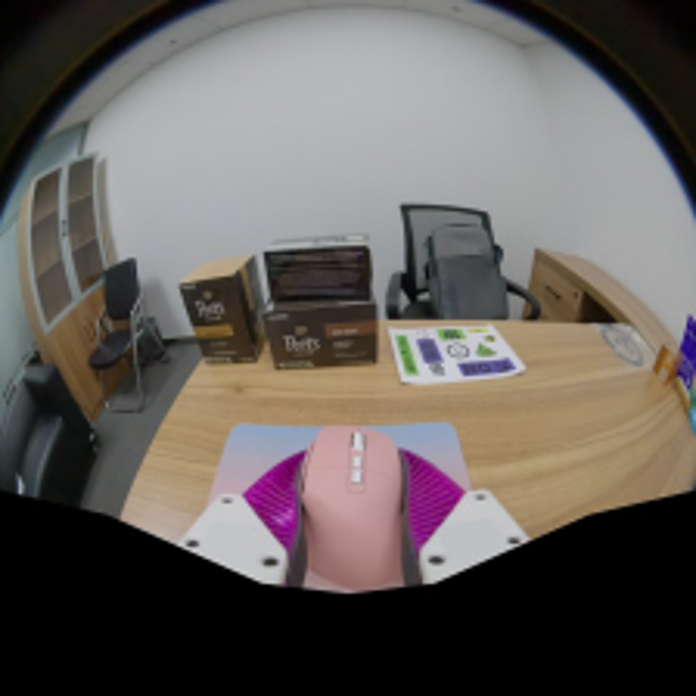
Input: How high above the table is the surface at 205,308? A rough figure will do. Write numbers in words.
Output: Ten centimetres
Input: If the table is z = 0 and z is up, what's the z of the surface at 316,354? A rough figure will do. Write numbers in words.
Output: Three centimetres
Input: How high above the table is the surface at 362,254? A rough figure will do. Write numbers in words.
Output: Sixteen centimetres
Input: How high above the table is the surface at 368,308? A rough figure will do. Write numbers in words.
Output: Nine centimetres
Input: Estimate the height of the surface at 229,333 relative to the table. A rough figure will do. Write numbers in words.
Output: Six centimetres
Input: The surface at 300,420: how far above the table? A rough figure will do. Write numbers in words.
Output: Zero centimetres
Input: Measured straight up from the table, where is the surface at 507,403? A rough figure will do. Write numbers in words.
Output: Zero centimetres
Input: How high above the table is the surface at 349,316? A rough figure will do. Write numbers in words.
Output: Eight centimetres
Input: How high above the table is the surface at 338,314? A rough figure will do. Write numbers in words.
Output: Nine centimetres
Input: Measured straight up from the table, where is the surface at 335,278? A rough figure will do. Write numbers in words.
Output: Thirteen centimetres
